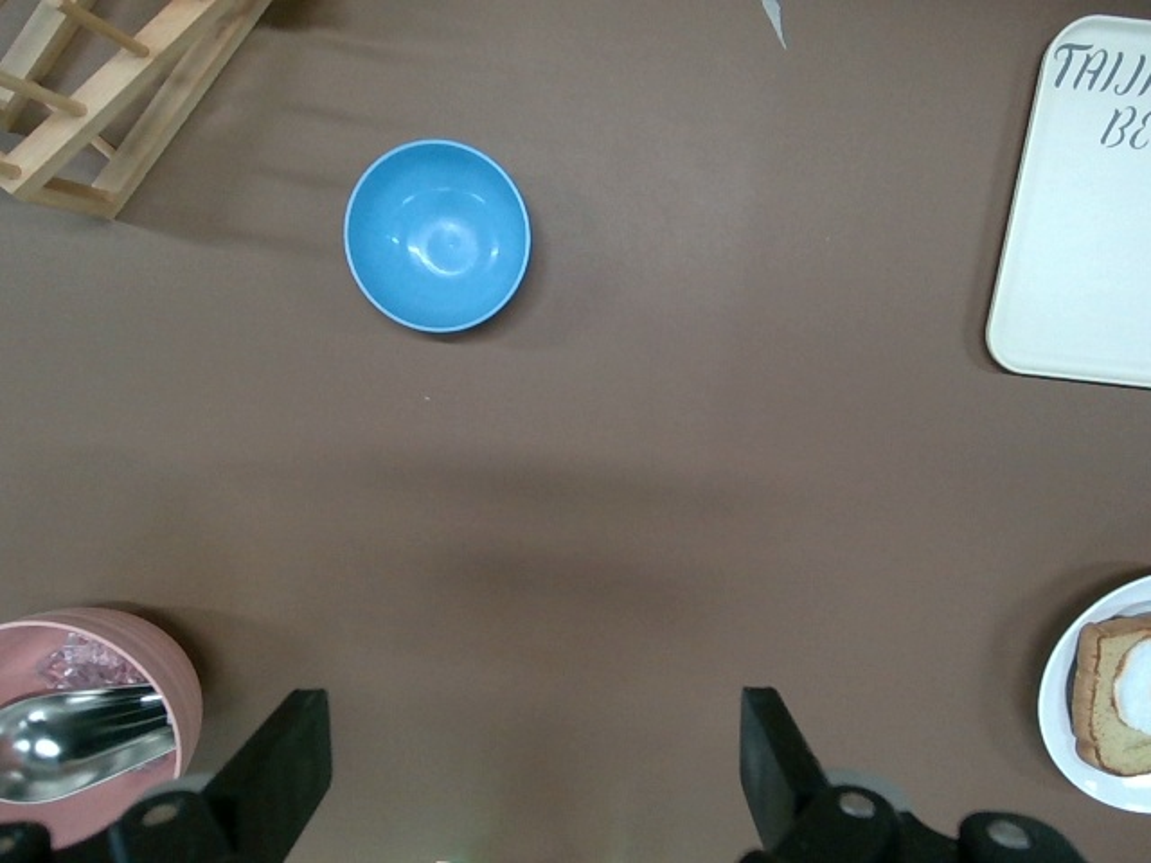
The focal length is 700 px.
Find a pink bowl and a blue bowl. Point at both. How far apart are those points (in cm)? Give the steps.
Pink bowl: at (78, 817), depth ≈ 57.9 cm
Blue bowl: at (437, 232), depth ≈ 53.4 cm
Gap in the image plane ≈ 56.7 cm
Depth gap = 57.9 - 53.4 = 4.5 cm
Distance = sqrt(gap in the image plane^2 + depth gap^2) = sqrt(56.7^2 + 4.5^2) = 56.9 cm
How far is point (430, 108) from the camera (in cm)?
53.2
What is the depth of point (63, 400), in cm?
57.4
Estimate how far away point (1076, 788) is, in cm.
62.5
